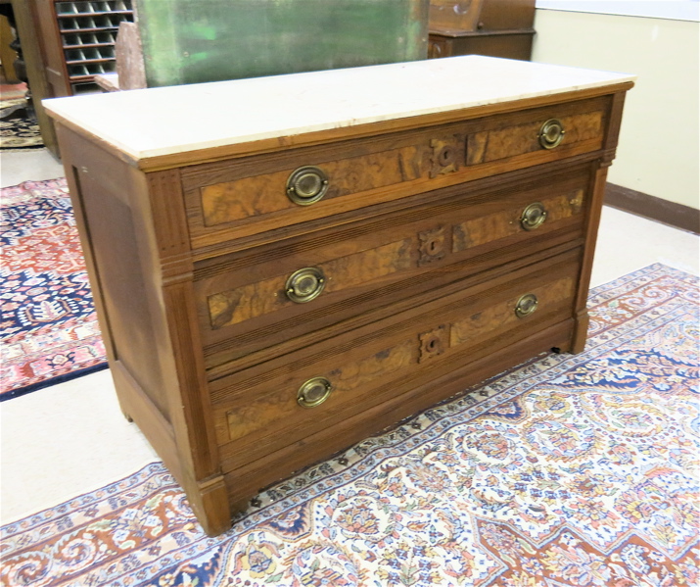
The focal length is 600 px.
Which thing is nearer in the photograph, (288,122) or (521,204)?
(288,122)

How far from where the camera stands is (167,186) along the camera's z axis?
40.6 inches

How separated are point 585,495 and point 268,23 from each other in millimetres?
1448

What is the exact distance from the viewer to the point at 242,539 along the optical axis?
4.50 feet

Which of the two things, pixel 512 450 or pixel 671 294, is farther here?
pixel 671 294

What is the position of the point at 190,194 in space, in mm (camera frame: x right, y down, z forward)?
(-281, -174, 1063)

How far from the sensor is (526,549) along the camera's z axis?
134 cm

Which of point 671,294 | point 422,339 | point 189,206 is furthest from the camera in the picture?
point 671,294

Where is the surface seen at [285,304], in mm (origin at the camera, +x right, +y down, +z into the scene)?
(-138, 23, 1285)

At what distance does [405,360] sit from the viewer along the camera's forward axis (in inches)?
62.7

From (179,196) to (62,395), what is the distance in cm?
112

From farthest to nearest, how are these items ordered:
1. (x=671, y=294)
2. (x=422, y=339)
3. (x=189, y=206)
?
(x=671, y=294)
(x=422, y=339)
(x=189, y=206)

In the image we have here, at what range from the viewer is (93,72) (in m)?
3.70

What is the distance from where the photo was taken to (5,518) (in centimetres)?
143

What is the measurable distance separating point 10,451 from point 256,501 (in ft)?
2.38

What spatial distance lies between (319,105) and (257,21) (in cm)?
46

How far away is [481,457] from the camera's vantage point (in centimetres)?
159

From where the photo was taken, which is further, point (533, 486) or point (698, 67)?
point (698, 67)

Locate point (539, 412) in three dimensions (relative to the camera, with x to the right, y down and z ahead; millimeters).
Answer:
(556, 347, 1767)

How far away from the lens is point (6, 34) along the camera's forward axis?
5742 millimetres

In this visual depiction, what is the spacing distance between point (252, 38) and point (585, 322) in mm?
1359

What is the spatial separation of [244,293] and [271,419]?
0.33 meters

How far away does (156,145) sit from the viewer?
999mm
